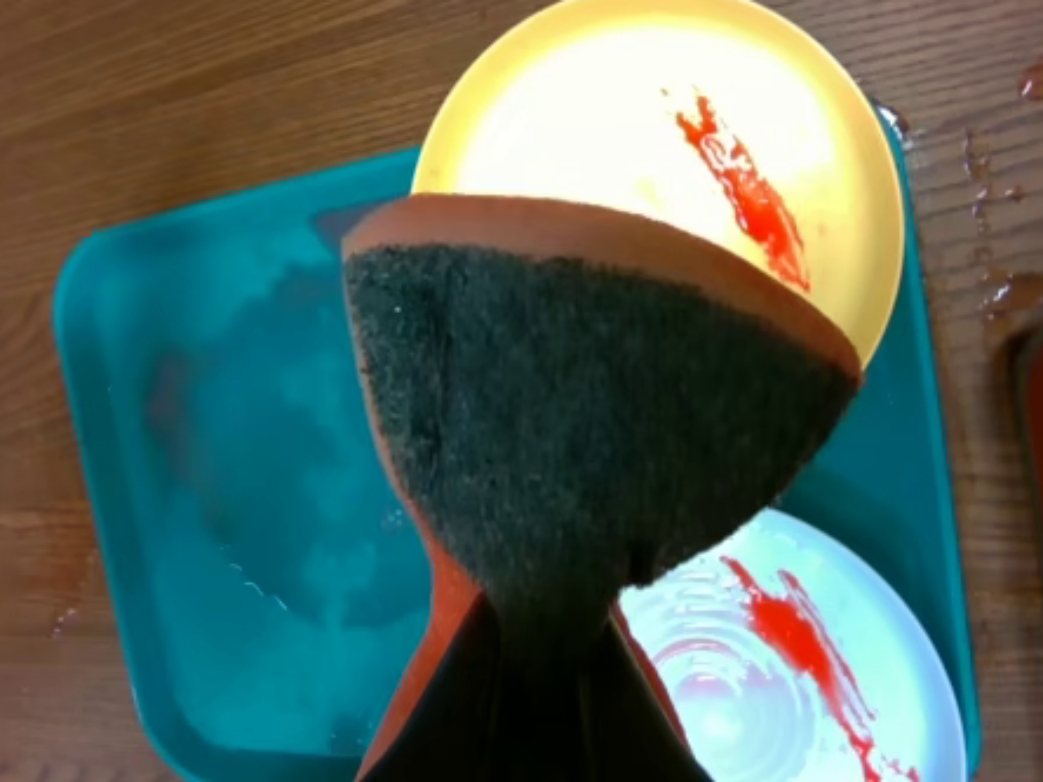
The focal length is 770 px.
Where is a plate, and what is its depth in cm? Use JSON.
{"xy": [654, 104], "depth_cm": 29.2}
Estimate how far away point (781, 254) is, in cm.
28.9
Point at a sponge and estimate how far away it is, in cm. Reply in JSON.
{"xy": [607, 381], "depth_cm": 7.8}
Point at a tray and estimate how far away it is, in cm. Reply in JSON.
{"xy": [257, 538], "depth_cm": 39.6}
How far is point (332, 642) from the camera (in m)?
0.388
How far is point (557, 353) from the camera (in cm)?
7.8
